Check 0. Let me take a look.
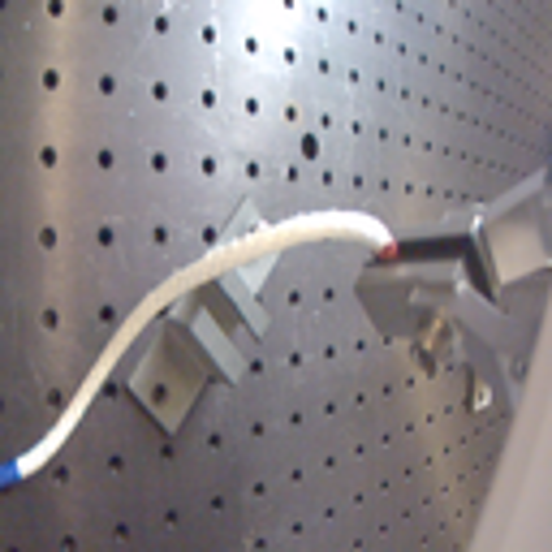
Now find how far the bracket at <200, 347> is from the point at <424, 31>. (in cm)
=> I'd say 24.2 cm.
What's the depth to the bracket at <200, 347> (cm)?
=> The depth is 18.0 cm.
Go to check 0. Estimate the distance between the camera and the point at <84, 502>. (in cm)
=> It's about 17.2 cm away.
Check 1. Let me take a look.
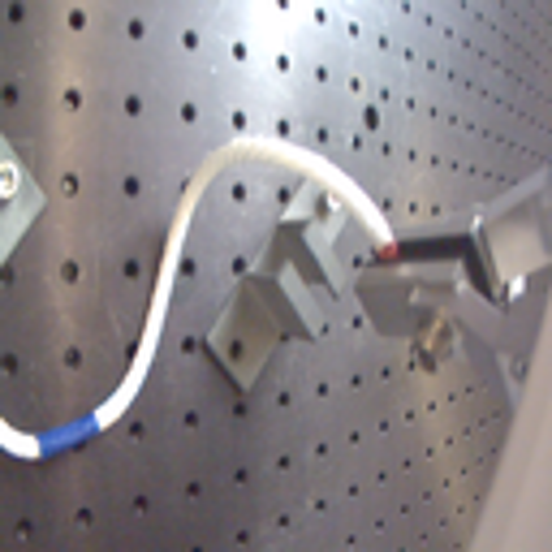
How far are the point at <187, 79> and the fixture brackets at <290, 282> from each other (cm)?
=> That's roughly 7.7 cm.
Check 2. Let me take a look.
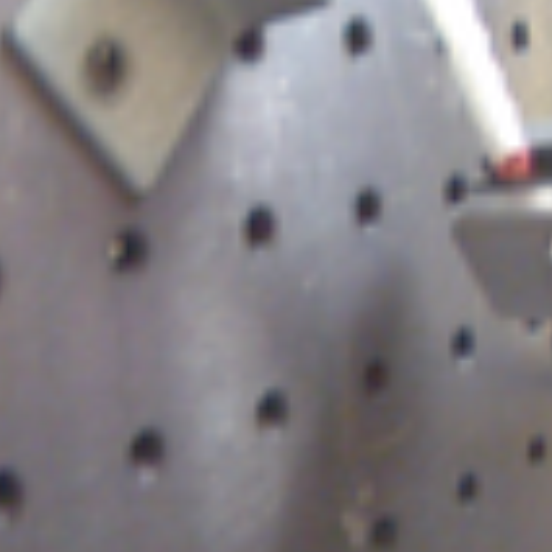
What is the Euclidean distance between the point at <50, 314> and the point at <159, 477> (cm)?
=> My estimate is 2.7 cm.
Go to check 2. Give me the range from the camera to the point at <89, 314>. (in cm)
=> Around 12.3 cm.
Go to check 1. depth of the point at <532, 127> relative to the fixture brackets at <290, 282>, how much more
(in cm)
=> The point at <532, 127> is 19.7 cm farther back.
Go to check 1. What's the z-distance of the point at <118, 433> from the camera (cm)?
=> Roughly 16.8 cm from the viewpoint.
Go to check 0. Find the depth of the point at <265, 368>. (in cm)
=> Close to 22.5 cm.
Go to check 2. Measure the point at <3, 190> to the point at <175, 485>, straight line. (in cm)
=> 4.6 cm or so.
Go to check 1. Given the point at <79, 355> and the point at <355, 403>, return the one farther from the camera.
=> The farther one is the point at <355, 403>.
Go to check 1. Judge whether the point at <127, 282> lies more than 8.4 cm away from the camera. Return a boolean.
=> true
